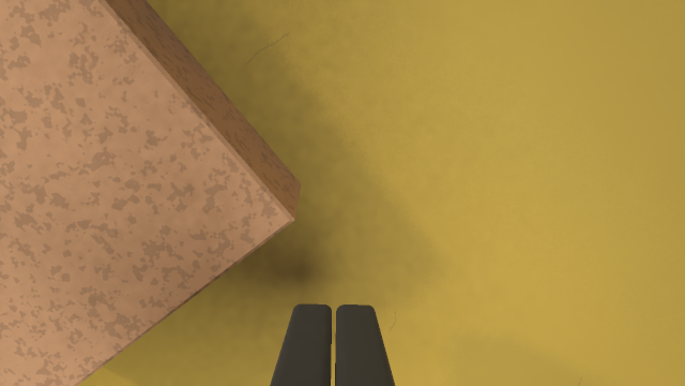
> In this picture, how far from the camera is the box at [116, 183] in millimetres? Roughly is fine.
98 mm.
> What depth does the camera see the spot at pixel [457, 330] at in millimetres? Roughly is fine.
146 mm.
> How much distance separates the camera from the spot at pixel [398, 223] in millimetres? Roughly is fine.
135 mm.
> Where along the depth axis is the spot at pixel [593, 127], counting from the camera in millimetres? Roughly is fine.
129 mm.
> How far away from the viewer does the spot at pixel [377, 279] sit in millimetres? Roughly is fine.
140 mm.
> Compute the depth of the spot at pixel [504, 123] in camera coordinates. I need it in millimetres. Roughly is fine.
128 mm.
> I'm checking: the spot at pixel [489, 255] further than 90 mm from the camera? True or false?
True.
